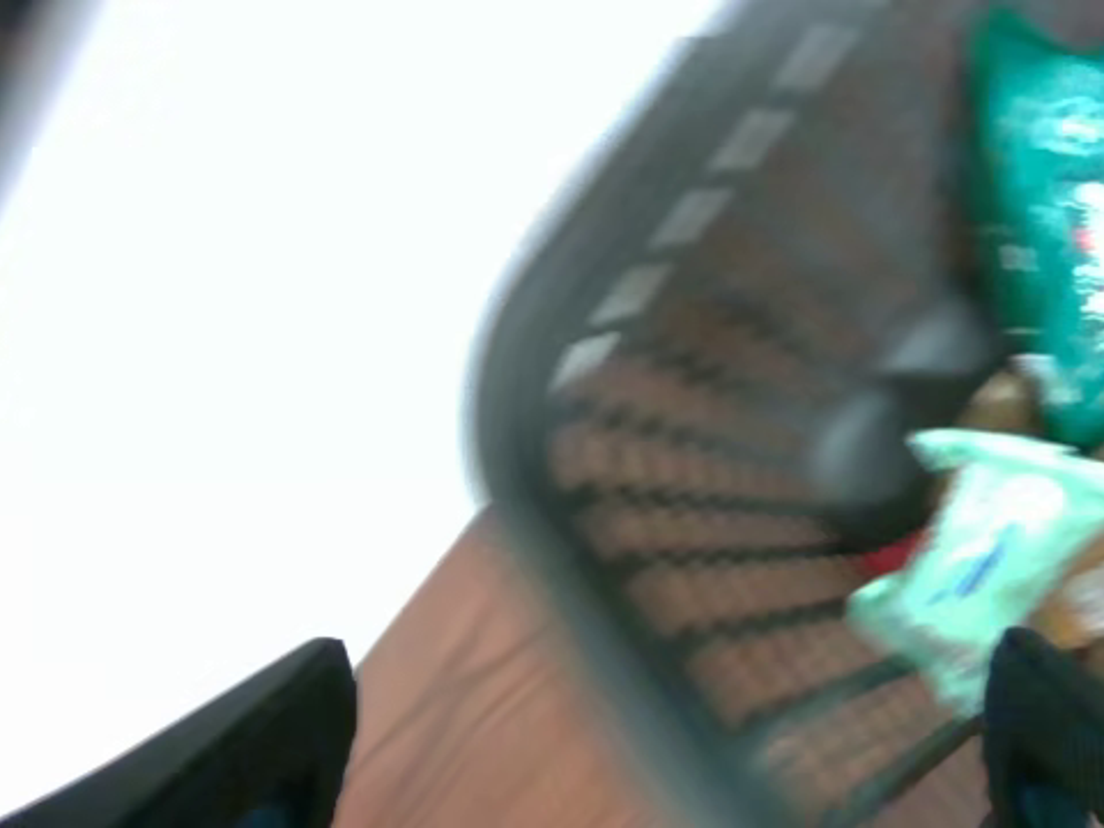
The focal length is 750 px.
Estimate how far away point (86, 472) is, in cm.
47.3
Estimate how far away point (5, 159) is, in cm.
42.0
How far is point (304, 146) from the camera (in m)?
0.437
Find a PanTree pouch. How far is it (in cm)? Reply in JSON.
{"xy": [1031, 502], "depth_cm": 29.8}
